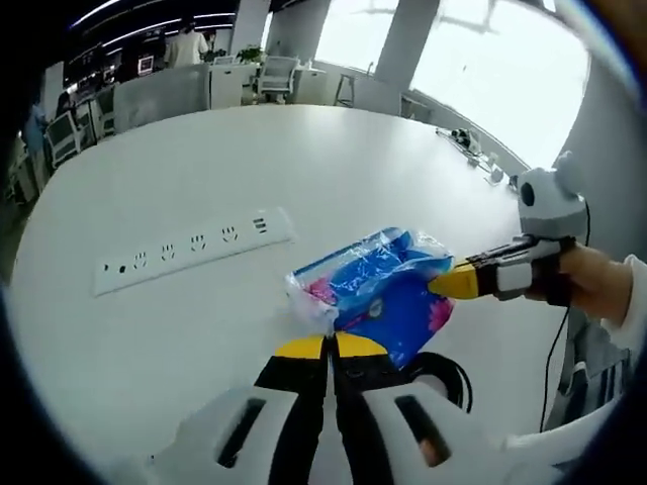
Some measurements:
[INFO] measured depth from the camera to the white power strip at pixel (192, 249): 8.4 inches.
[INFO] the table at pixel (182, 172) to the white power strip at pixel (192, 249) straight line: 7.3 inches.
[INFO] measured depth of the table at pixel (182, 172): 11.7 inches.
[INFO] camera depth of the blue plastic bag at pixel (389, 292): 6.0 inches.
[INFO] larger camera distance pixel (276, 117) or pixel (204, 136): Pixel (276, 117).
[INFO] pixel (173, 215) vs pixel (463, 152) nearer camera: Pixel (173, 215).
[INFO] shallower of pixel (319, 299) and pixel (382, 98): Pixel (319, 299).
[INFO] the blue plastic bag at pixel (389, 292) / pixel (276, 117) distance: 23.5 inches.
